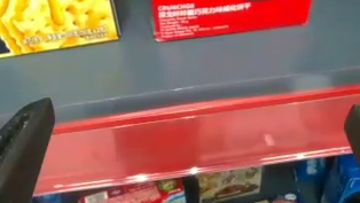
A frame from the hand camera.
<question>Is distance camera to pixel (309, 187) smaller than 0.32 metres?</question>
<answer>no</answer>
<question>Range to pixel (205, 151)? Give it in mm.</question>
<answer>roughly 208 millimetres</answer>
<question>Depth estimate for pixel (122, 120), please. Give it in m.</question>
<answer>roughly 0.200 metres</answer>
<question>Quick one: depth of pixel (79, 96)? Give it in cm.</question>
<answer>roughly 20.7 centimetres</answer>
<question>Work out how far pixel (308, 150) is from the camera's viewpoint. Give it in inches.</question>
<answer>roughly 8.4 inches</answer>
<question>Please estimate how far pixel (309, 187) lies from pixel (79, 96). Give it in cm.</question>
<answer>roughly 46.1 centimetres</answer>
